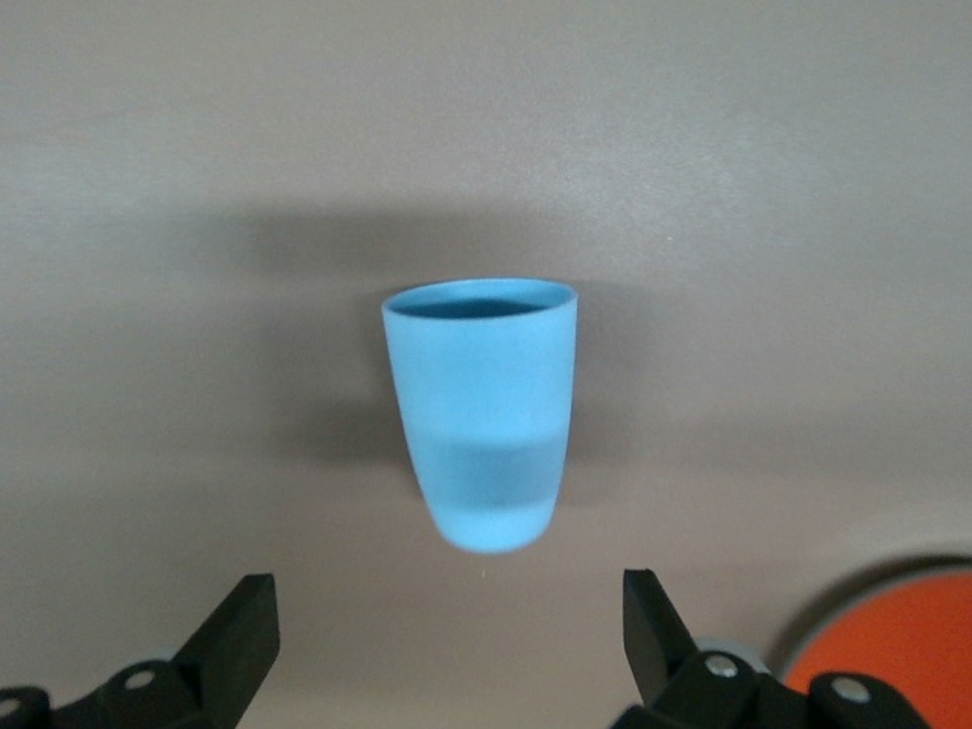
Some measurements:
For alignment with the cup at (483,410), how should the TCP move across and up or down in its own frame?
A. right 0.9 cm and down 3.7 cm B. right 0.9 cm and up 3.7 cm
B.
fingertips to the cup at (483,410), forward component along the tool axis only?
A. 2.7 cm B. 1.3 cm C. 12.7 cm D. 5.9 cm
D.
